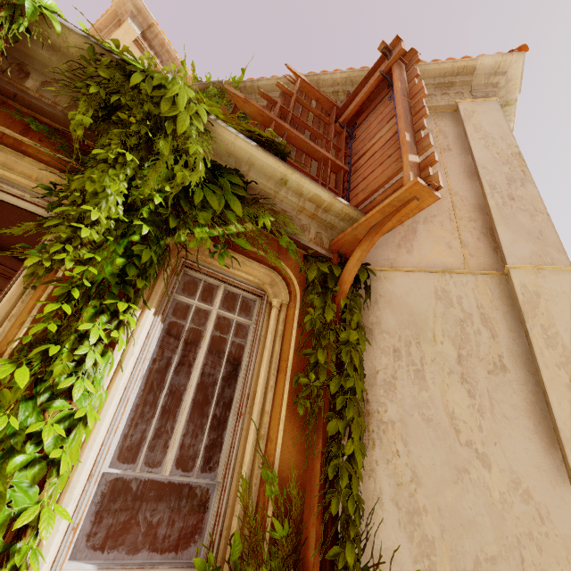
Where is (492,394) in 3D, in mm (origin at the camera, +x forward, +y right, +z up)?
(2945, 2131, -1128)

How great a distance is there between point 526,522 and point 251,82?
25.9ft

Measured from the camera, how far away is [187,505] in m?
7.13

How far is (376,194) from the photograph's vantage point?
470 centimetres

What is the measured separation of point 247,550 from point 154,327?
1999 millimetres

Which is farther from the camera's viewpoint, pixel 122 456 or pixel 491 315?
pixel 122 456

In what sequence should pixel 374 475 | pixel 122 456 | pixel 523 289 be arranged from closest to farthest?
pixel 374 475
pixel 523 289
pixel 122 456

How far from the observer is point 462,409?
9.57ft

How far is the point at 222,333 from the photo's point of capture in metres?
7.07

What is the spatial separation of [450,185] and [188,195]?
401cm

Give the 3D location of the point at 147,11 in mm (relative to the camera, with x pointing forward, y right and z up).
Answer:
(8477, -4093, 8145)

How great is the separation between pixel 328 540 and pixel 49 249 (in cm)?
329

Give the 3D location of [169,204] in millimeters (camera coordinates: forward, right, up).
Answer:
(2770, -1121, 783)

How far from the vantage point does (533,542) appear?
2.35 meters

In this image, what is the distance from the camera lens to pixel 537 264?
3.47 metres

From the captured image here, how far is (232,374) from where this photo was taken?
9352mm

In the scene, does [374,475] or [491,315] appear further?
[491,315]

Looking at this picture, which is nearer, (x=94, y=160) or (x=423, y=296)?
(x=94, y=160)

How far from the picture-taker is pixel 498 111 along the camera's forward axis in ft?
16.8

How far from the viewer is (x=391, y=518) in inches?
100

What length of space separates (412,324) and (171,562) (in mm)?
3230

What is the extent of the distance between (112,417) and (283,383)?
153cm

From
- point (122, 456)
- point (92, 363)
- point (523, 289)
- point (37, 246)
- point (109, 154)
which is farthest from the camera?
point (122, 456)
